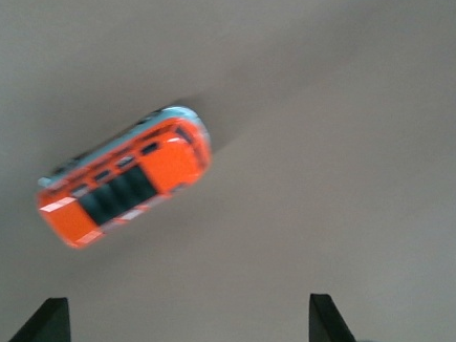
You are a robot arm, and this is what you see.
Relative to my fingers, the bus is on my left.
